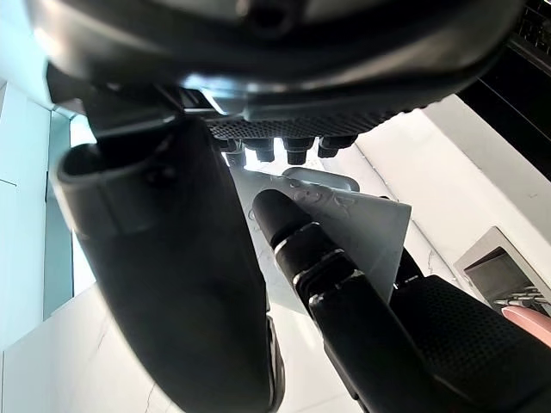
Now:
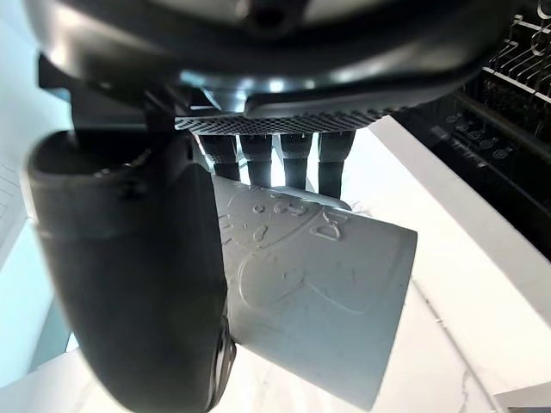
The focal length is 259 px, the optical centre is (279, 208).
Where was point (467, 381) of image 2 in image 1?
[432, 259]
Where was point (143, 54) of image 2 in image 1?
on the gripper
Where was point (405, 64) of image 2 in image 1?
on the gripper
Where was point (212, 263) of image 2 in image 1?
on the gripper
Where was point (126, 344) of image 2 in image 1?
on the gripper
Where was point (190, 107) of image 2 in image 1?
on the gripper
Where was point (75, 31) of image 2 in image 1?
on the gripper
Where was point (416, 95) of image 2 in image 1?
on the gripper
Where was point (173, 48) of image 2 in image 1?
on the gripper
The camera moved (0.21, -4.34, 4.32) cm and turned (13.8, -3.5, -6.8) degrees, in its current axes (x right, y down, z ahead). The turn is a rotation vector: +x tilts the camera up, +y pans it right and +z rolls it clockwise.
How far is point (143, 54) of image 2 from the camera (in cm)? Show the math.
In image 1: it moves with the camera, so can't triangulate
Depth: about 4.1 cm
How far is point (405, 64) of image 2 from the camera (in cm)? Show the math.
In image 1: it moves with the camera, so can't triangulate
Depth: about 4.5 cm
